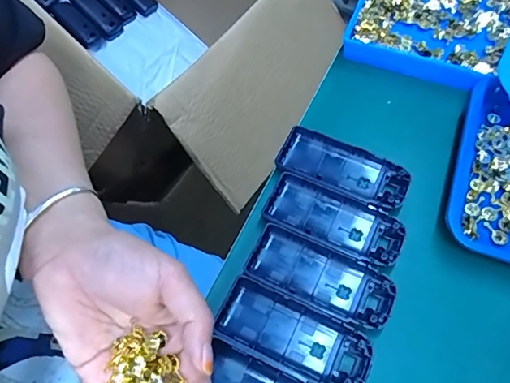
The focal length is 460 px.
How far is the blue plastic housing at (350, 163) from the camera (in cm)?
37.5
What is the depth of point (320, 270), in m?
0.326
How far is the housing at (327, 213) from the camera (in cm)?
35.5
